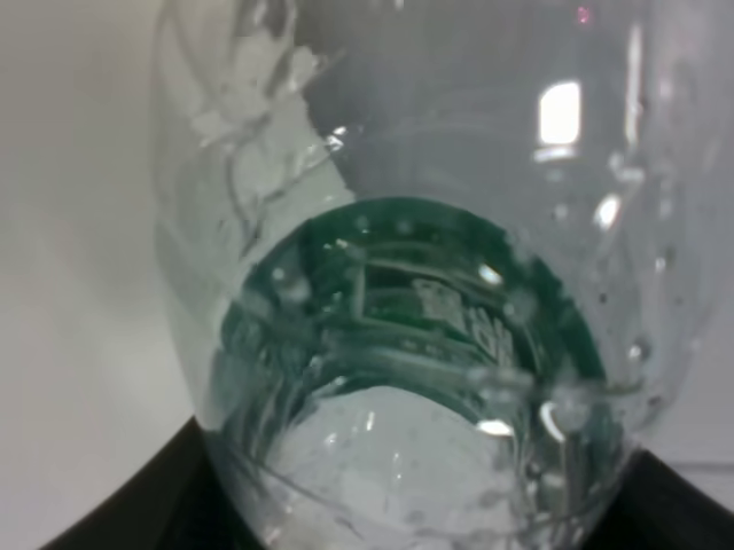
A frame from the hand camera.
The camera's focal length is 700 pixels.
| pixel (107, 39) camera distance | 24.2 cm. |
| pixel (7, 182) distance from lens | 21.4 cm. |
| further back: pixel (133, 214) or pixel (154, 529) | Pixel (133, 214). |
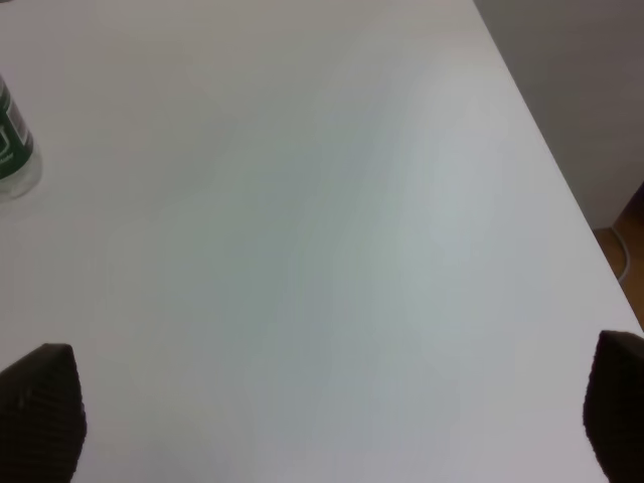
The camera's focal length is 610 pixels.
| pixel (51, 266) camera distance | 38.9 cm. |
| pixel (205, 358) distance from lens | 36.0 cm. |
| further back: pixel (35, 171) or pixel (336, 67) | Pixel (336, 67). |
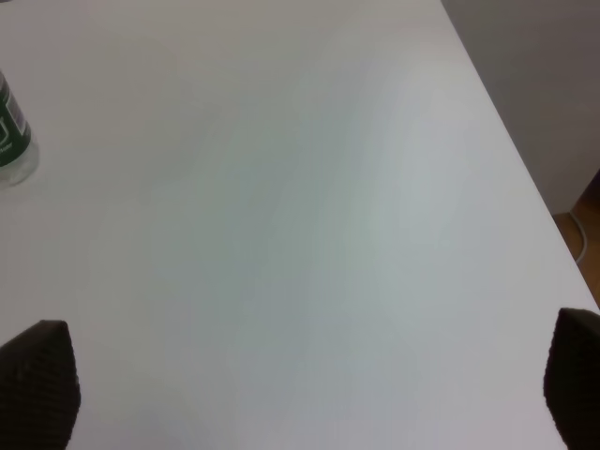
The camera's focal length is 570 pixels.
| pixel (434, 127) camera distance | 50.2 cm. |
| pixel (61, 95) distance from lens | 48.0 cm. |
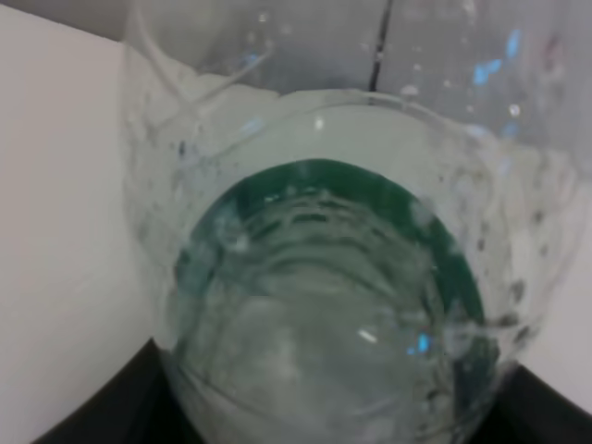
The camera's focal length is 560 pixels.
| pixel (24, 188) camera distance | 20.2 cm. |
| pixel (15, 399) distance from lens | 14.7 cm. |
